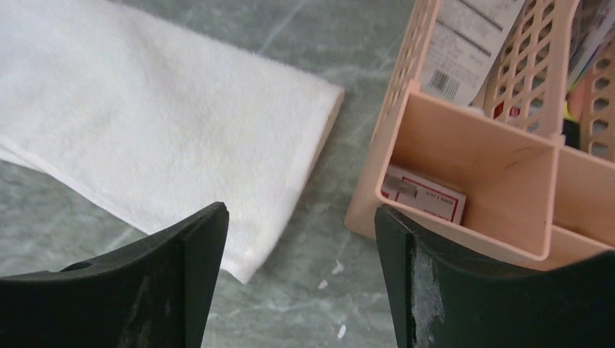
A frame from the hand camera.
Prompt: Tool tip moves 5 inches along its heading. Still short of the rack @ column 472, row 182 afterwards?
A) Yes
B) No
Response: B)

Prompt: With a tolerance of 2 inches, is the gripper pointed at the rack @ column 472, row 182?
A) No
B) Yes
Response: A)

